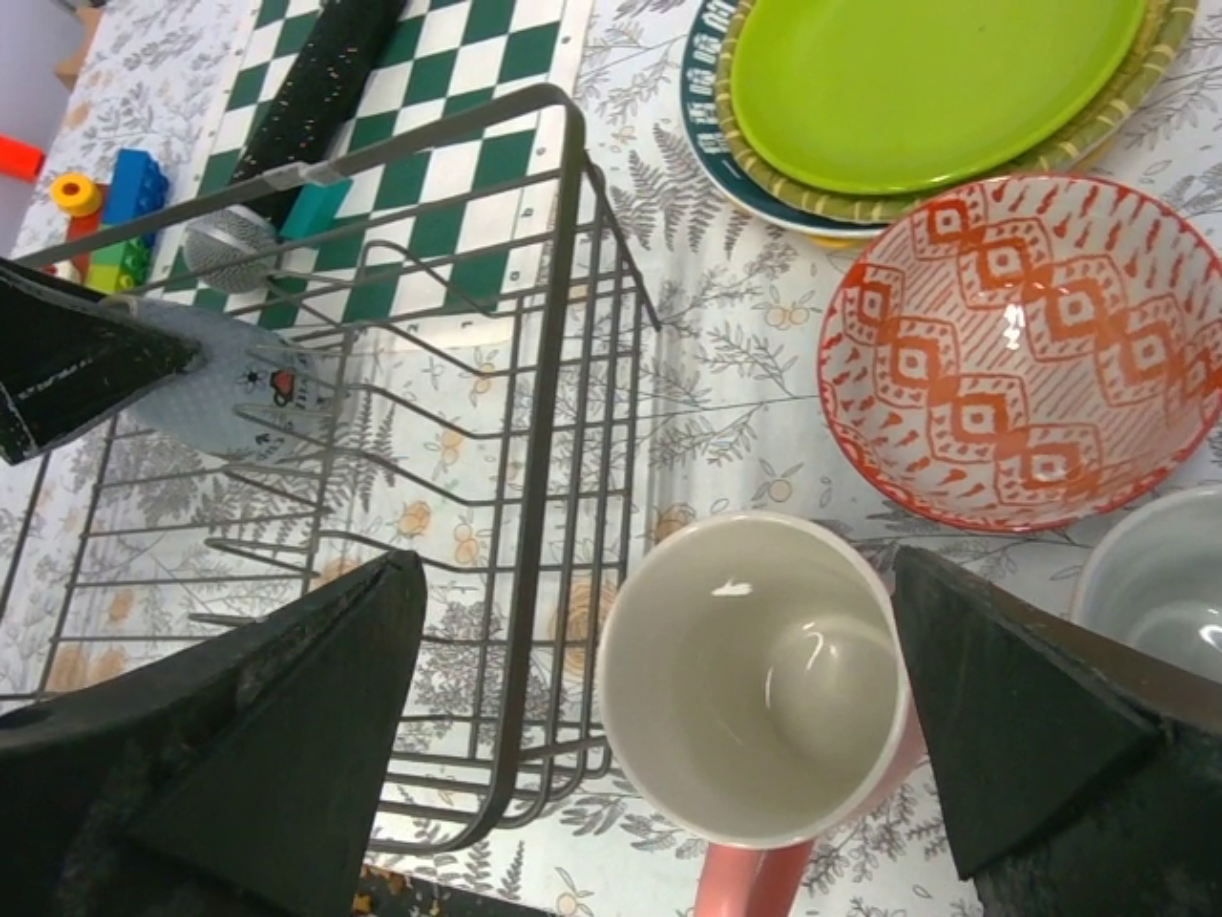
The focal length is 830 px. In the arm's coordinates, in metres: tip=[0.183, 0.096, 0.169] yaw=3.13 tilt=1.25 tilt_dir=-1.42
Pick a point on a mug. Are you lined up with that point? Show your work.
Mug: at (751, 667)
Spot straight below the gripper: (863, 660)
Offset right in the image ≈ -0.035 m
Offset up in the image ≈ -0.002 m
Image right, in the arm's axes = (cos(yaw), sin(yaw)) = (cos(3.13), sin(3.13)) = (-1.000, 0.012)
Image up, in the arm's axes = (-sin(yaw), cos(yaw)) = (-0.012, -1.000)
Move = offset right * image right + offset up * image up = -0.035 * (-1.000, 0.012) + (-0.002) * (-0.012, -1.000) = (0.035, 0.002) m
Goal = tip + move = (0.183, 0.096) + (0.035, 0.002) = (0.218, 0.098) m
Length of the move = sqrt(0.035^2 + 0.002^2) = 0.035 m
Lined up (within 0.02 m)? 0.035 >= 0.02, so no
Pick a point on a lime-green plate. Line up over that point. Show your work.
Lime-green plate: at (898, 94)
Spot straight below the gripper: (863, 660)
Offset right in the image ≈ 0.039 m
Offset up in the image ≈ 0.204 m
Image right, in the arm's axes = (cos(yaw), sin(yaw)) = (cos(3.13), sin(3.13)) = (-1.000, 0.012)
Image up, in the arm's axes = (-sin(yaw), cos(yaw)) = (-0.012, -1.000)
Move = offset right * image right + offset up * image up = 0.039 * (-1.000, 0.012) + 0.204 * (-0.012, -1.000) = (-0.041, -0.204) m
Goal = tip + move = (0.183, 0.096) + (-0.041, -0.204) = (0.142, -0.108) m
Length of the move = sqrt((-0.041)^2 + (-0.204)^2) = 0.208 m
Lined up before the move (within 0.02 m)? 0.208 >= 0.02, so no
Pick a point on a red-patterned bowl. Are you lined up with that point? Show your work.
Red-patterned bowl: at (1026, 358)
Spot straight below the gripper: (863, 660)
Offset right in the image ≈ 0.068 m
Offset up in the image ≈ 0.100 m
Image right, in the arm's axes = (cos(yaw), sin(yaw)) = (cos(3.13), sin(3.13)) = (-1.000, 0.012)
Image up, in the arm's axes = (-sin(yaw), cos(yaw)) = (-0.012, -1.000)
Move = offset right * image right + offset up * image up = 0.068 * (-1.000, 0.012) + 0.100 * (-0.012, -1.000) = (-0.069, -0.099) m
Goal = tip + move = (0.183, 0.096) + (-0.069, -0.099) = (0.114, -0.003) m
Length of the move = sqrt((-0.069)^2 + (-0.099)^2) = 0.121 m
Lined up (within 0.02 m)? 0.121 >= 0.02, so no
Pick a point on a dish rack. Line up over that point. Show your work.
Dish rack: at (256, 526)
Spot straight below the gripper: (863, 660)
Offset right in the image ≈ -0.324 m
Offset up in the image ≈ 0.087 m
Image right, in the arm's axes = (cos(yaw), sin(yaw)) = (cos(3.13), sin(3.13)) = (-1.000, 0.012)
Image up, in the arm's axes = (-sin(yaw), cos(yaw)) = (-0.012, -1.000)
Move = offset right * image right + offset up * image up = -0.324 * (-1.000, 0.012) + 0.087 * (-0.012, -1.000) = (0.323, -0.091) m
Goal = tip + move = (0.183, 0.096) + (0.323, -0.091) = (0.506, 0.005) m
Length of the move = sqrt(0.323^2 + (-0.091)^2) = 0.336 m
Lined up before the move (within 0.02 m)? 0.336 >= 0.02, so no
